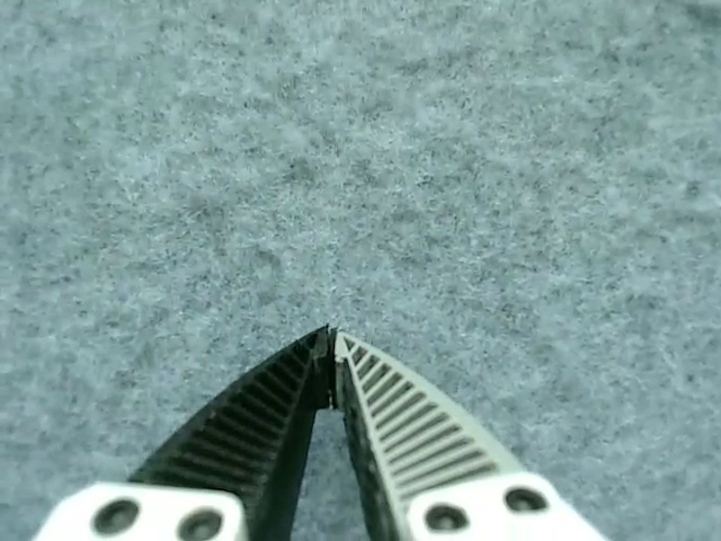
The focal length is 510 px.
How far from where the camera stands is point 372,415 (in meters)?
0.096

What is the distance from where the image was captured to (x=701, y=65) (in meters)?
0.140

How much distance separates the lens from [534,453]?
0.433 feet

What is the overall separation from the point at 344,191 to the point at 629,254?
78 mm

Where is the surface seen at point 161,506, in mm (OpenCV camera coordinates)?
(-26, 31, 68)

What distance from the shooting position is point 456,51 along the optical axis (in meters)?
0.139

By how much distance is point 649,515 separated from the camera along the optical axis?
0.132 meters

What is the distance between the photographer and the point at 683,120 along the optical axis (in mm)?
139

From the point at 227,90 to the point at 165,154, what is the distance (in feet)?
0.078

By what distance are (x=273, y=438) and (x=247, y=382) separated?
18 millimetres

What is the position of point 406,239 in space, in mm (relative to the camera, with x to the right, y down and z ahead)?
(12, -8, 135)

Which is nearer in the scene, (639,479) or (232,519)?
(232,519)

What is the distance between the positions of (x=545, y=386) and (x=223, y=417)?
0.084 metres

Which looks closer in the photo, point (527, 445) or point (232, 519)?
point (232, 519)

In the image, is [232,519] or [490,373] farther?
[490,373]

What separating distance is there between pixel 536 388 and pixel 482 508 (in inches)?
2.79

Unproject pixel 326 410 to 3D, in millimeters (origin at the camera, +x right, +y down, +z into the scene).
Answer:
(-9, 36, 132)

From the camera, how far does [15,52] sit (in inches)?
5.33

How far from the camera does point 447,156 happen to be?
137 mm

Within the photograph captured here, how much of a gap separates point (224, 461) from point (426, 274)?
0.071 m

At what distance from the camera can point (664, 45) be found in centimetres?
14.0
